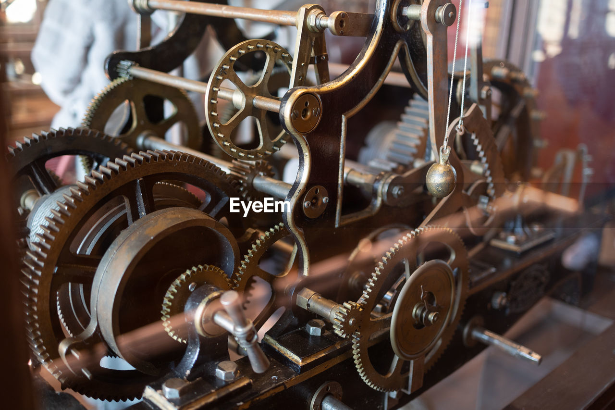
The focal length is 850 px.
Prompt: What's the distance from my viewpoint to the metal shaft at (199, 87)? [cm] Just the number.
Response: 107

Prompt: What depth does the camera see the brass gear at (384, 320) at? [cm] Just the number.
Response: 103

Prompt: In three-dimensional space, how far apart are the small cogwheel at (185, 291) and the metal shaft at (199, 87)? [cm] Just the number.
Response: 29

